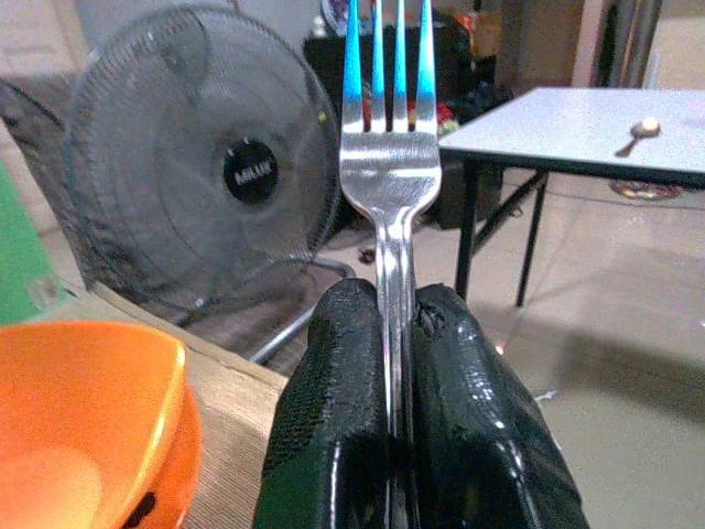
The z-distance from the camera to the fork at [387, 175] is 117 mm.
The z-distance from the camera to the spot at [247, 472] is 236 mm.
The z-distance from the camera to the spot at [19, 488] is 230 mm.
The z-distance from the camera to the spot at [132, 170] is 560 mm.
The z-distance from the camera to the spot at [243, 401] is 280 mm.
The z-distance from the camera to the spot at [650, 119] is 715 mm.
